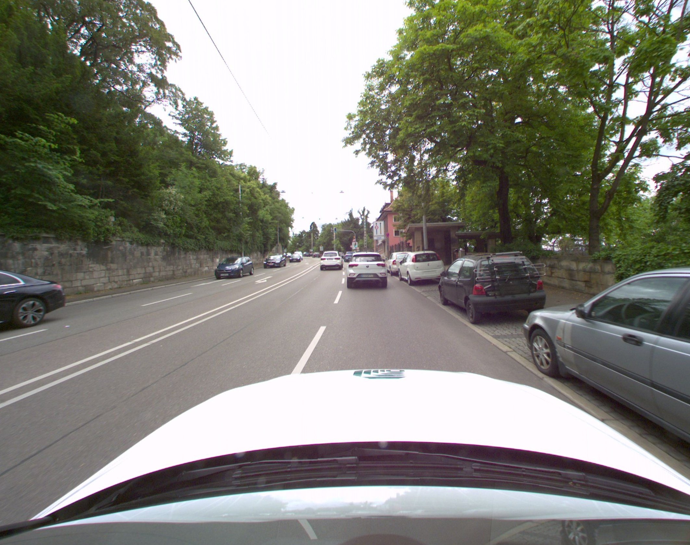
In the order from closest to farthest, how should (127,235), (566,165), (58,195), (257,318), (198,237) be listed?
(257,318) → (566,165) → (58,195) → (127,235) → (198,237)

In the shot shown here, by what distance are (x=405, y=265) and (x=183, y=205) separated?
50.6 feet

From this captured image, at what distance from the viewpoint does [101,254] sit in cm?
1552

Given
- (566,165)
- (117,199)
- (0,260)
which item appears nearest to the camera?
(566,165)

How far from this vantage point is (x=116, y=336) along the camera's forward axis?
6.81 metres

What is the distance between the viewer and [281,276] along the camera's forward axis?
22225 millimetres

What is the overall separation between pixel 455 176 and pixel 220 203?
20.3m

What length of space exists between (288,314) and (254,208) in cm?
3008

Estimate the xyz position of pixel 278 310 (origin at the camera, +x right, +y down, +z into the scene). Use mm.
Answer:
(-1784, 1007, 8977)

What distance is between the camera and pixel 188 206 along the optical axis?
2244cm

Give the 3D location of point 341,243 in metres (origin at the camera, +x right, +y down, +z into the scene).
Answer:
(-0.63, -7.10, 78.76)

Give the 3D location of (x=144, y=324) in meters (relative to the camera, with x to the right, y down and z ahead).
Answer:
(-4.57, 1.16, 7.89)

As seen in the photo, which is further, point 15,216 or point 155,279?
point 155,279

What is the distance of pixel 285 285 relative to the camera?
1567 cm

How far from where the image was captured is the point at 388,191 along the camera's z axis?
1285 centimetres

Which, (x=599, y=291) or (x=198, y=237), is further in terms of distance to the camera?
(x=198, y=237)

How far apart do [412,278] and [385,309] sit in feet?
17.9

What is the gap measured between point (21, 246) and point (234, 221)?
21242 millimetres

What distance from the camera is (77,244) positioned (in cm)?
1429

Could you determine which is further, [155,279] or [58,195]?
[155,279]

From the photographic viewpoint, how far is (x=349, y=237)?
74671 mm

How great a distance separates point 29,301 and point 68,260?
6757 mm

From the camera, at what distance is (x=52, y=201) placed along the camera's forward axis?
12.6 m
